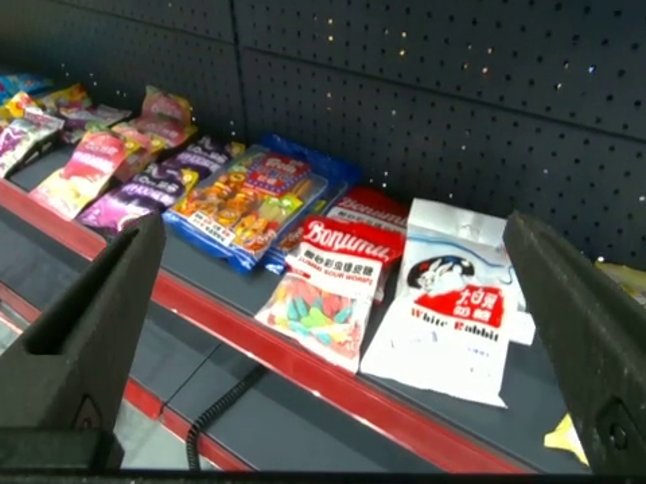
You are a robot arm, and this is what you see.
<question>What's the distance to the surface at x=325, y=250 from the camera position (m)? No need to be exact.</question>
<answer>0.53 m</answer>
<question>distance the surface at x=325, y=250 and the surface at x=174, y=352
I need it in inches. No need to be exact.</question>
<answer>21 in</answer>
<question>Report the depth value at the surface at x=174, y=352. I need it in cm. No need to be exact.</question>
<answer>91 cm</answer>
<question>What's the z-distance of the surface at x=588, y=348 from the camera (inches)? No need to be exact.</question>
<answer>4 in</answer>
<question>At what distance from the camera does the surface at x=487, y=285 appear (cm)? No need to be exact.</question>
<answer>48 cm</answer>
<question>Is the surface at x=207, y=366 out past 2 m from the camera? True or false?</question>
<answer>false</answer>
